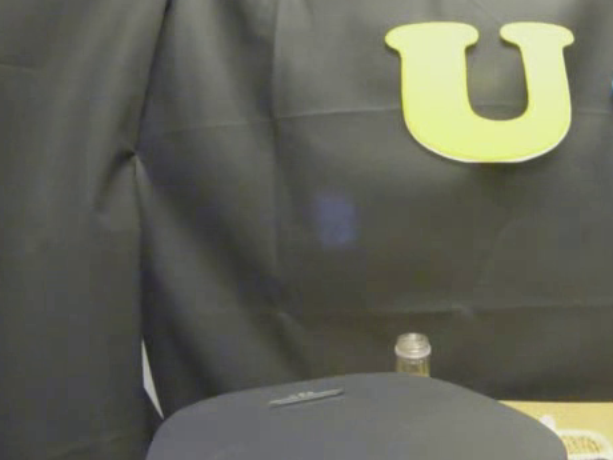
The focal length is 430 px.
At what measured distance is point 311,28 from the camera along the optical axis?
852mm

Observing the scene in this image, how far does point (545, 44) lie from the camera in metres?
0.668

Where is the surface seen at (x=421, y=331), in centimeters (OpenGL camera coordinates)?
(21.0, -21.1, -74.0)

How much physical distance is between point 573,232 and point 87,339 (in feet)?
3.161

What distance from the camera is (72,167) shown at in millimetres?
783

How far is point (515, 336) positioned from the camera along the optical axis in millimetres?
679

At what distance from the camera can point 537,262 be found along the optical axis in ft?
2.188

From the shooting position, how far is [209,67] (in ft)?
3.015

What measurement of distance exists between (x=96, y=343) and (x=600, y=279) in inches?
39.09

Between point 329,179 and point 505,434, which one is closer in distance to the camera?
point 505,434

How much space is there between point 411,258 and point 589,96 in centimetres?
50.0

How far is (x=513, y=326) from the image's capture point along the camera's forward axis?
0.680m

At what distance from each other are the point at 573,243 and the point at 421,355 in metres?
0.401

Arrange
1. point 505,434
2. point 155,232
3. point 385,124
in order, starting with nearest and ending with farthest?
point 505,434, point 385,124, point 155,232

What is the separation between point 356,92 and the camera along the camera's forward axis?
80.2 centimetres

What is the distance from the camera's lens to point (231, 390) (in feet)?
2.962

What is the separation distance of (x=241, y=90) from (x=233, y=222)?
13.10 inches

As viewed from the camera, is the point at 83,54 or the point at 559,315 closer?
the point at 559,315

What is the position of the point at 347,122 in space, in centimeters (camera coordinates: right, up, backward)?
(7.2, 24.0, -80.4)

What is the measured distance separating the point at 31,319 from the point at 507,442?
799mm

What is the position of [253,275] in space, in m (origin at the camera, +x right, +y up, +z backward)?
(-0.110, -0.104, -0.870)

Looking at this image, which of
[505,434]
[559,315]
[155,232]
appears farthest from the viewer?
[155,232]

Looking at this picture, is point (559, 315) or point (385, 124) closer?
point (559, 315)
